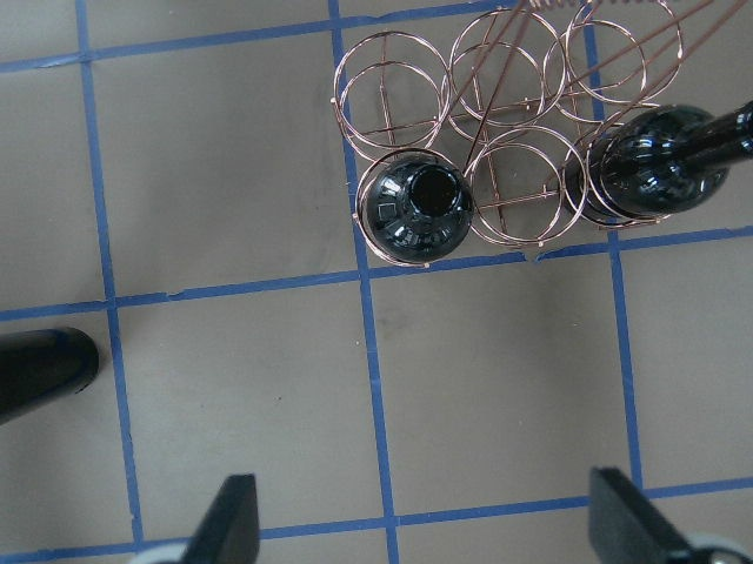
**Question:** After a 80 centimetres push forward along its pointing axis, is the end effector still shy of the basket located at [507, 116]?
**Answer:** nope

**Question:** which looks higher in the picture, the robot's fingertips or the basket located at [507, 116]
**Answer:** the basket located at [507, 116]

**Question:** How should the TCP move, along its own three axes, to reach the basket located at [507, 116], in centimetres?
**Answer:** right: 10.8 / up: 18.1 / forward: 37.1

